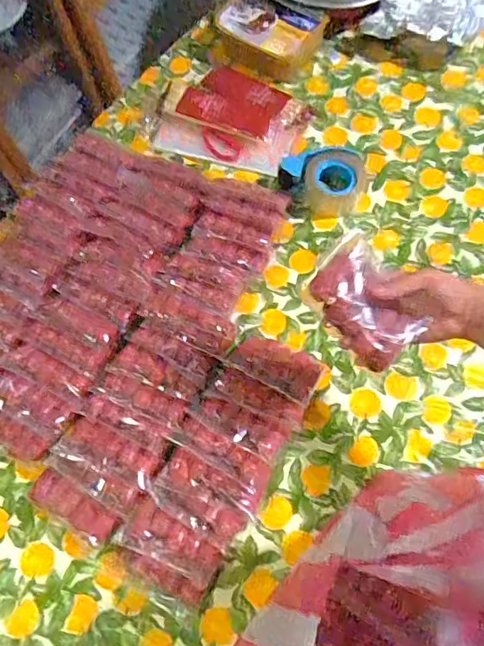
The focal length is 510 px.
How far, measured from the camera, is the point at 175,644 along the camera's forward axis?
2.161 feet

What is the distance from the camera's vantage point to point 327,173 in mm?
872

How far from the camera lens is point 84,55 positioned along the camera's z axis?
1.18m

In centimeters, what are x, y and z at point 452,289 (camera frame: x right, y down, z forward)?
(22.7, -3.6, 55.3)

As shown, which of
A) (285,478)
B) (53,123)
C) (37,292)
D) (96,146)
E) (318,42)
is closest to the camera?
(285,478)

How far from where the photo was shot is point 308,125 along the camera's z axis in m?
0.96

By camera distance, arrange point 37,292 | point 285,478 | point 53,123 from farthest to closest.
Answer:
point 53,123, point 37,292, point 285,478

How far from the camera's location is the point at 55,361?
2.516 ft

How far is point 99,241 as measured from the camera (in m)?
0.84

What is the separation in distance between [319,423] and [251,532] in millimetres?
182

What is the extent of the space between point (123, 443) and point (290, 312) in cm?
33.0

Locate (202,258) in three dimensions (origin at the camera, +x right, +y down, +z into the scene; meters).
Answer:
(-0.063, -0.102, 0.813)

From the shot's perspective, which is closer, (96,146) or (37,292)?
(37,292)

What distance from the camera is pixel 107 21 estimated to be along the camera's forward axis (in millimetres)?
1162

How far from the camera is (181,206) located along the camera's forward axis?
0.86m

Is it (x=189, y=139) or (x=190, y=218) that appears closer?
(x=190, y=218)

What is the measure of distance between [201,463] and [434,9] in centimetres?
92.3

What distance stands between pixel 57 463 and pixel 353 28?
3.094 ft

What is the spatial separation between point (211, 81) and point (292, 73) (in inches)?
6.41

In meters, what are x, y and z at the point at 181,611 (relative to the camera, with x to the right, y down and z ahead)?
(-0.077, 0.365, 0.648)

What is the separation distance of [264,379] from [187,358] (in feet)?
0.38

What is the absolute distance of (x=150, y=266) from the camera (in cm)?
81.3
